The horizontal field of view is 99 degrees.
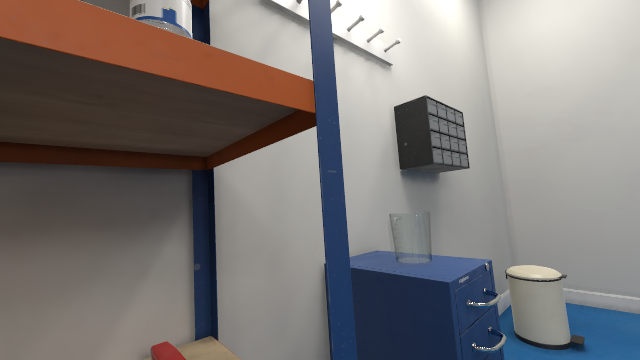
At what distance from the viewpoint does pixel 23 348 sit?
1.478 feet

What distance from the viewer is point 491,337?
0.708m

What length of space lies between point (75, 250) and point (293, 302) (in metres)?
0.529

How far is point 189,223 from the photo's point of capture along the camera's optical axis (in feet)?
2.108

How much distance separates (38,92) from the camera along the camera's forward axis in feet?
0.970

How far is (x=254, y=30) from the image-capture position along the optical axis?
2.725 feet

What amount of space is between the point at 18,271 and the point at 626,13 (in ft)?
10.262

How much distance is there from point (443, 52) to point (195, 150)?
1.788 meters

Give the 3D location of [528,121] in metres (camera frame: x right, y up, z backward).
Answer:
(1.665, 0.467, -2.197)

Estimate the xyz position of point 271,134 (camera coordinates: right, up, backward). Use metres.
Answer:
(-0.080, 0.075, -0.454)

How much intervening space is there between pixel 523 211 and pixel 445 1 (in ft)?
5.604

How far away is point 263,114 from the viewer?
0.408m

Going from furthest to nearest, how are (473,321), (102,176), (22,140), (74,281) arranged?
(473,321)
(102,176)
(74,281)
(22,140)

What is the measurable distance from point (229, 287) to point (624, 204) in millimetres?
2492

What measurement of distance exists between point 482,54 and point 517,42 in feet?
0.827

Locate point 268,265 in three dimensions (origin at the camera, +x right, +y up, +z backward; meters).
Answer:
(-0.143, -0.238, -0.765)

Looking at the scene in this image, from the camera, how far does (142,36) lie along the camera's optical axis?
21.0 cm

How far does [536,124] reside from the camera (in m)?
2.159

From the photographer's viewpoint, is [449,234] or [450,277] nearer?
[450,277]

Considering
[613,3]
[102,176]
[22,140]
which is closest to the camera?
[22,140]

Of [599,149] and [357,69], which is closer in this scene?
[357,69]

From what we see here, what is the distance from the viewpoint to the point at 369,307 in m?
0.748

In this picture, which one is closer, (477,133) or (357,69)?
(357,69)
